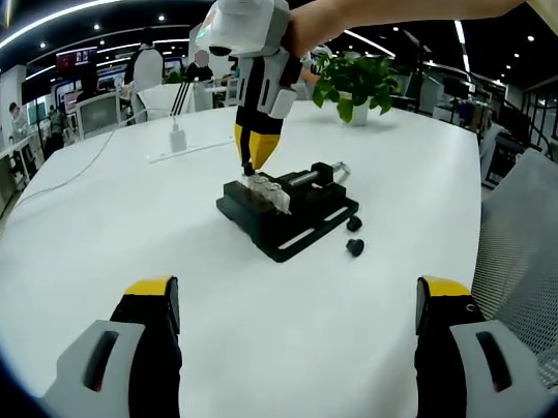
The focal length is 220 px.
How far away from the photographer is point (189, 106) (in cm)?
102.9

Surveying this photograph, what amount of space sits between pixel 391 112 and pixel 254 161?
4.927 ft

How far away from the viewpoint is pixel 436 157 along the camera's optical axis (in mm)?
508

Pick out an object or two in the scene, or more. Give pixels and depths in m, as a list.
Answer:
- potted plant (353, 81): 0.644 m
- vise (287, 204): 0.231 m

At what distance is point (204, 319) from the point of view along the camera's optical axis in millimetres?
156

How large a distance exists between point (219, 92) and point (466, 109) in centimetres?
519.9

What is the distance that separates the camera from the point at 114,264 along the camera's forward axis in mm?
188

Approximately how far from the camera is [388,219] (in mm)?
269

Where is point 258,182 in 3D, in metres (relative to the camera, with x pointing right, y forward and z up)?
(-0.023, 0.241, 0.029)

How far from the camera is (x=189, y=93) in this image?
1025 millimetres

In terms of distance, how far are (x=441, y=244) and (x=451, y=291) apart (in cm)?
19.3

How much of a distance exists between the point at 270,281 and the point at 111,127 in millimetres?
1782

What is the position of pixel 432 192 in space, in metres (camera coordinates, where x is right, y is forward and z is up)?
(0.282, 0.334, 0.023)

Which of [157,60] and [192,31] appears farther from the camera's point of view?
[192,31]

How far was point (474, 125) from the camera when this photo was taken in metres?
3.162

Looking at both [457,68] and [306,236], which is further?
[457,68]

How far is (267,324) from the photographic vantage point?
156 millimetres

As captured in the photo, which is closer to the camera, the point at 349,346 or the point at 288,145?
the point at 349,346
